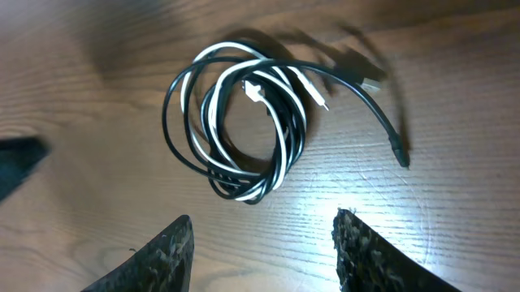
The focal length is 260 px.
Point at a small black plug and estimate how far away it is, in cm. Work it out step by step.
Pixel: (401, 154)
Edge pixels: (392, 136), (407, 166)
Size in the image = √((407 - 392)² + (166 - 136)²) = 34 px
Real size ≈ 2.4 cm
Distance from the camera = focal length · real size / size in the image = 260 · 2.4 / 34 = 18.4 cm
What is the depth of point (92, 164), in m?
0.364
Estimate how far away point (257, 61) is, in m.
0.193
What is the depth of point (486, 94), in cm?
15.3
